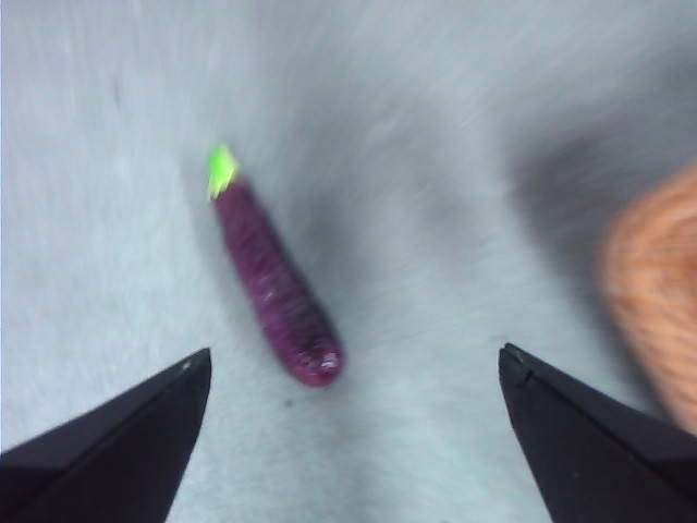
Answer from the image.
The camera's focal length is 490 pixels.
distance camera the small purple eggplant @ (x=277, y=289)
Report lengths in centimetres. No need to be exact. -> Roughly 31 centimetres
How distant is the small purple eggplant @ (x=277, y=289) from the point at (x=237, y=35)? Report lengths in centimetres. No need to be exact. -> Roughly 21 centimetres
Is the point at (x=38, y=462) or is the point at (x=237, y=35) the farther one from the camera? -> The point at (x=237, y=35)
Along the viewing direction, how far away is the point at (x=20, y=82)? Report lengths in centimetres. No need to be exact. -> Roughly 37 centimetres
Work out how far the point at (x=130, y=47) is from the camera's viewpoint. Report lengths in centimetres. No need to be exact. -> Roughly 38 centimetres
